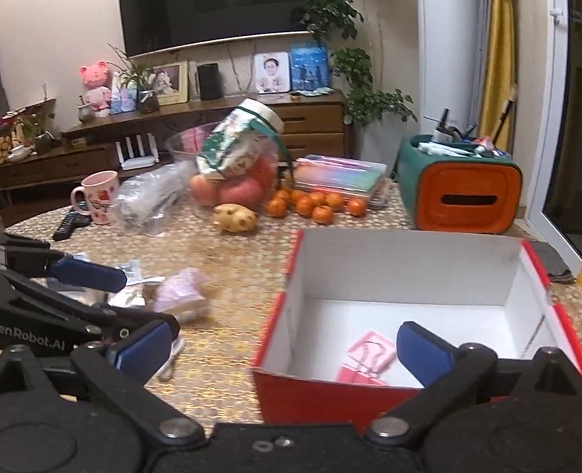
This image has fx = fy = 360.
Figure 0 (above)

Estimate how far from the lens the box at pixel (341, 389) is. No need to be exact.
~23 centimetres.
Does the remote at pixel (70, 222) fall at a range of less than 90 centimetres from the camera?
Yes.
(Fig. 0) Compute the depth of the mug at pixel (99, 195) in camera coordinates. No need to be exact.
~66 centimetres.
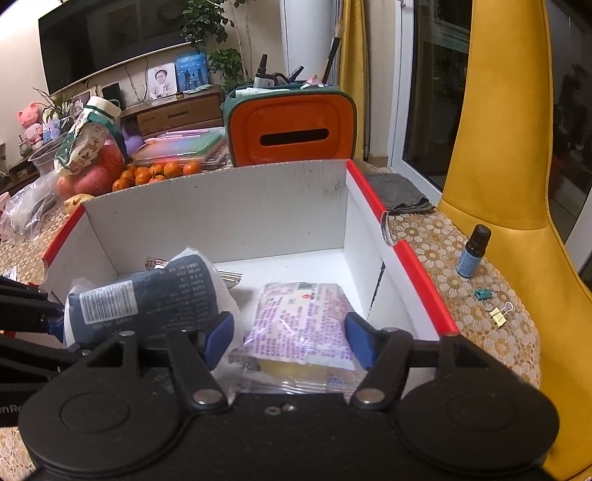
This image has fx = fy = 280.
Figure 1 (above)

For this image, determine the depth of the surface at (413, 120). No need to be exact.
~124 centimetres.
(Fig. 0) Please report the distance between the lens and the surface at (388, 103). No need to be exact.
~161 centimetres.
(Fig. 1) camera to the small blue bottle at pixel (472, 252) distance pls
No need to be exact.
~24 centimetres.
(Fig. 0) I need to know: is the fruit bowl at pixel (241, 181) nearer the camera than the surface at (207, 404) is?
No.
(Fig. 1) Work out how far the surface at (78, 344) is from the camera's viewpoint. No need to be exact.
~10 centimetres.
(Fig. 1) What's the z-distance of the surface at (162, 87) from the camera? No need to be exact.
~144 centimetres.
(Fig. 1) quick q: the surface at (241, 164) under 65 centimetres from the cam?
Yes.
